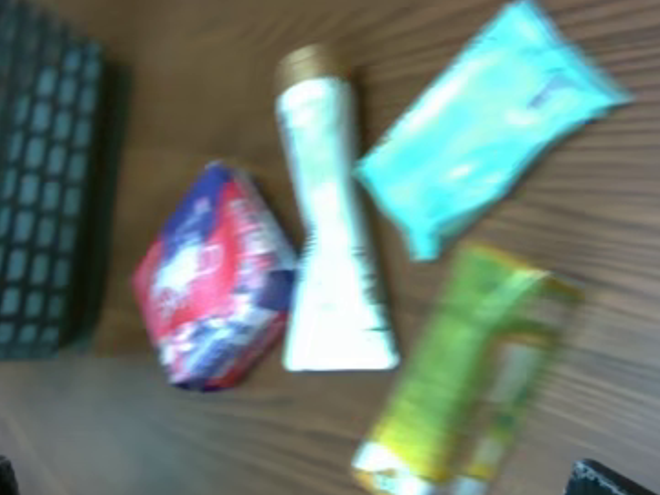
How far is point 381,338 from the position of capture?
1.166 feet

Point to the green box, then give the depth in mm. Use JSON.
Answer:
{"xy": [467, 379], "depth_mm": 269}

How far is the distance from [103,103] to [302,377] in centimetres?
40.7

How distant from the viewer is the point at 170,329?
42.4 centimetres

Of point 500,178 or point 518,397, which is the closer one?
point 518,397

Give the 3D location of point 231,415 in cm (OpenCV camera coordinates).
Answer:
(-7.6, 13.0, 44.7)

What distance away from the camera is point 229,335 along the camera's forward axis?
393 millimetres

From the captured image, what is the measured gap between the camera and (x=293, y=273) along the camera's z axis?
0.391 m

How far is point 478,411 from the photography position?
283 millimetres

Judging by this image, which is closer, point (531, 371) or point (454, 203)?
point (531, 371)

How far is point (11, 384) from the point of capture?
2.351ft

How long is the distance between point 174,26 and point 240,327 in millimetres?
380

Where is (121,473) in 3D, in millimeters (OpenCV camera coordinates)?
(-193, 210, 526)

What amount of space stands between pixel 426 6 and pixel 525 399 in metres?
0.259

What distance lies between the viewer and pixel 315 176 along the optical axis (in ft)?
1.252

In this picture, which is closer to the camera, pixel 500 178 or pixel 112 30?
pixel 500 178

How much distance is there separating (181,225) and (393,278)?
16.5 cm

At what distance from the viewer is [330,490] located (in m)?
0.374
